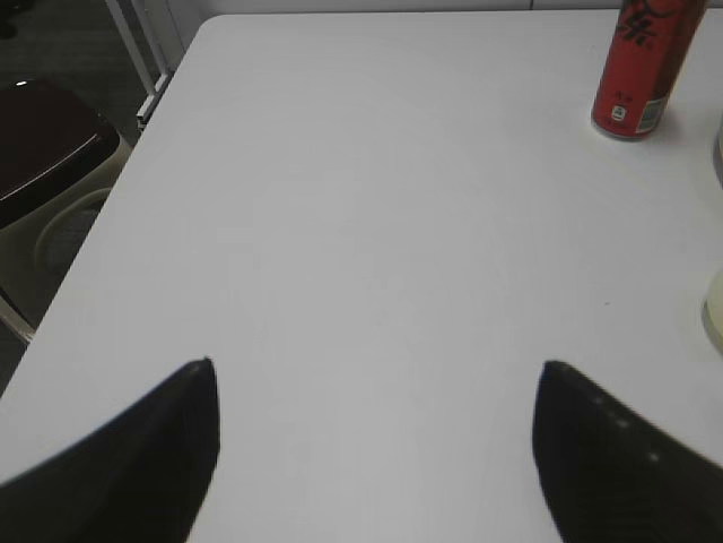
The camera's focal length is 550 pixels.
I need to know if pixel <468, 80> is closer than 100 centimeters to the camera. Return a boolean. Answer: True
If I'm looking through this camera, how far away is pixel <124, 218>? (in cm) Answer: About 46.3 centimeters.
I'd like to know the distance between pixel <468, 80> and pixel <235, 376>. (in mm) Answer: About 365 millimeters.
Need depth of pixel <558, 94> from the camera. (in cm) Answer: About 53.0 centimeters.
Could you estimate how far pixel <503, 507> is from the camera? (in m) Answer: About 0.309 meters.
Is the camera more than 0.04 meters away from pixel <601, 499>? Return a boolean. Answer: True
